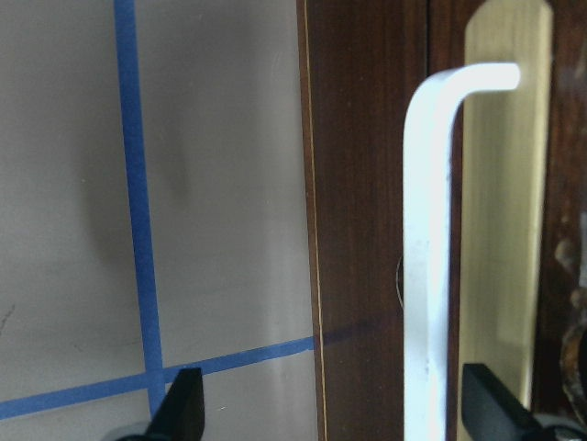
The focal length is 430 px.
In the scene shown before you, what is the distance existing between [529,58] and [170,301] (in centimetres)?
21.4

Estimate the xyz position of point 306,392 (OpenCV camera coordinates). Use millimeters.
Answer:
(8, 121, 301)

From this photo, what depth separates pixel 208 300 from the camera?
0.854 ft

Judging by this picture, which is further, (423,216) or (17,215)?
(17,215)

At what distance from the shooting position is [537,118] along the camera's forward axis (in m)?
0.118

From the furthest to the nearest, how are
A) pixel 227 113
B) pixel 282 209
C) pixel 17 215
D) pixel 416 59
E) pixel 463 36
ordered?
pixel 282 209, pixel 227 113, pixel 17 215, pixel 416 59, pixel 463 36

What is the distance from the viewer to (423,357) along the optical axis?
0.435 feet

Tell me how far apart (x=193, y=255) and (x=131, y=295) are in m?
0.040

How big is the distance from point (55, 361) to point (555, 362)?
235 mm

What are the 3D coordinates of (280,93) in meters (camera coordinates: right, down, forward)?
(-0.010, -0.078, 0.258)

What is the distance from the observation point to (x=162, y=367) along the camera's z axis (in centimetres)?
25.6

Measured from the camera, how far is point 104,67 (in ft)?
0.715

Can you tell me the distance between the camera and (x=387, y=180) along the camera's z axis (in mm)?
195

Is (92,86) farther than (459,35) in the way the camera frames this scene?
Yes

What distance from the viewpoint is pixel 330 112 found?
0.232 meters

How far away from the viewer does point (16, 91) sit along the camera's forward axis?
205mm

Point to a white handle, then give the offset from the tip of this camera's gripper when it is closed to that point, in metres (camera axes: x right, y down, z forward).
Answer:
(426, 275), offset (0.026, -0.042, -0.034)

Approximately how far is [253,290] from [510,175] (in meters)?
0.180
